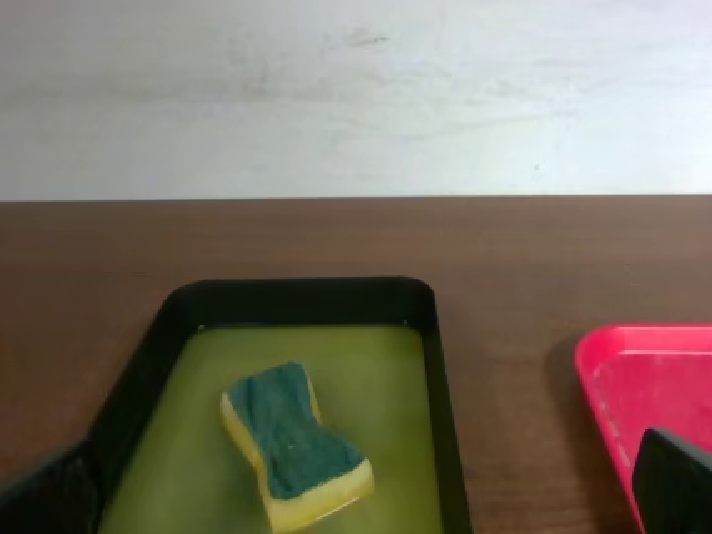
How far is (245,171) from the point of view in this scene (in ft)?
2.084

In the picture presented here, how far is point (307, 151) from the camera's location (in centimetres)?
61.7

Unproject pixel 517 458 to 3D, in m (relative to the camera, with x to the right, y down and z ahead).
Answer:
(0.091, 0.107, 0.298)

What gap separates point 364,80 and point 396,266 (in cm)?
21.4

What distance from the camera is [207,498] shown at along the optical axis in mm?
283

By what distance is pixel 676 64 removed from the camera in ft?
1.772

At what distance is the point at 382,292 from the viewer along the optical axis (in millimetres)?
391

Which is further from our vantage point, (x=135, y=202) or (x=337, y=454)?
(x=135, y=202)

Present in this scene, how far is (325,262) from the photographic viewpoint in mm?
502

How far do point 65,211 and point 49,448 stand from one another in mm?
394

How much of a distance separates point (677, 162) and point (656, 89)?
0.295 feet

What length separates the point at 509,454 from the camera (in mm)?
301

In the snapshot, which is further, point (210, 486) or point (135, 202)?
point (135, 202)

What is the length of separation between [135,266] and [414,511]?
0.363 meters

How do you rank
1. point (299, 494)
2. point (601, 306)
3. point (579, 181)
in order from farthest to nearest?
1. point (579, 181)
2. point (601, 306)
3. point (299, 494)

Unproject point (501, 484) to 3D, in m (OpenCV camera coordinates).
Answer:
(0.077, 0.116, 0.284)

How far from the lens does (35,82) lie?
604 mm

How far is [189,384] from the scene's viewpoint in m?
0.359

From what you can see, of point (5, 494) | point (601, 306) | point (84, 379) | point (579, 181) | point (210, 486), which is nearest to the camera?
point (5, 494)

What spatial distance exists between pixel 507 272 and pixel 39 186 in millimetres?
562

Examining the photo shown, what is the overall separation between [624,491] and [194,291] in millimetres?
301

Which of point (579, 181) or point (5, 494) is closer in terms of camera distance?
point (5, 494)

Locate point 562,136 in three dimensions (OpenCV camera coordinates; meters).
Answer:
(0.227, -0.143, 0.585)
